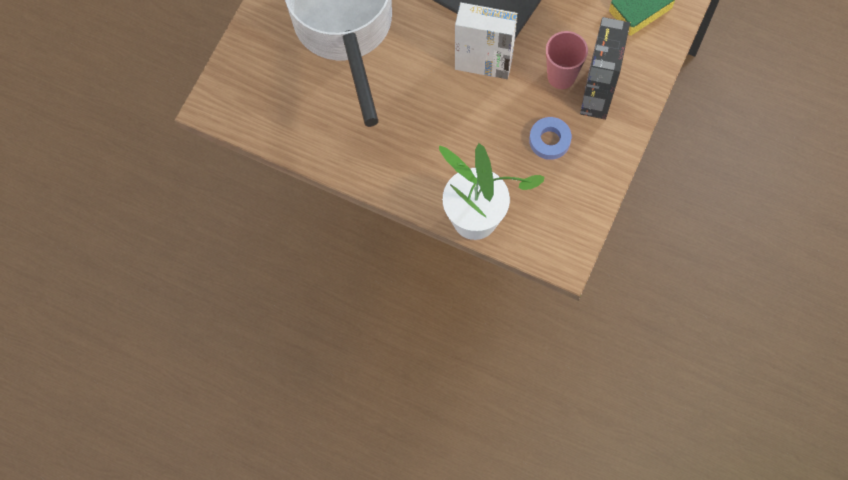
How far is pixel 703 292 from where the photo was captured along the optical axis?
274.4 cm

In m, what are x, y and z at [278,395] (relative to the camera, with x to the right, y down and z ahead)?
(-0.323, 0.345, 2.691)

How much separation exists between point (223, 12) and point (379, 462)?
1.172 m

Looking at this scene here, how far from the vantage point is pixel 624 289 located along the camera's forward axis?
2.750m

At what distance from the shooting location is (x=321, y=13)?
200.3cm

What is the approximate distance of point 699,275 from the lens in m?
2.756

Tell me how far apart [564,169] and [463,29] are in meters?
0.275

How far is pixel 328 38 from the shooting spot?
1.905m

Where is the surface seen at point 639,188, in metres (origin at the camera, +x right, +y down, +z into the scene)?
(0.502, -0.120, 2.824)

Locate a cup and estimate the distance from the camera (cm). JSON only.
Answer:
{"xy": [565, 55], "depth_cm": 194.1}

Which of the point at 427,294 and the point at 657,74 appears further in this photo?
the point at 427,294

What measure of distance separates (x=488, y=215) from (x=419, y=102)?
26.4 centimetres

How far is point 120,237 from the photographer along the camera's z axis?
110.76 inches

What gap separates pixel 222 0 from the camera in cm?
299.9

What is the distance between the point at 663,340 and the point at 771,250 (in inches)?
13.11

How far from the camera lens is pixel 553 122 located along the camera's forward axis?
1918 mm

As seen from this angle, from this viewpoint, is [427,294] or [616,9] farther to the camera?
[427,294]

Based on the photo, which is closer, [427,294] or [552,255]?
[552,255]
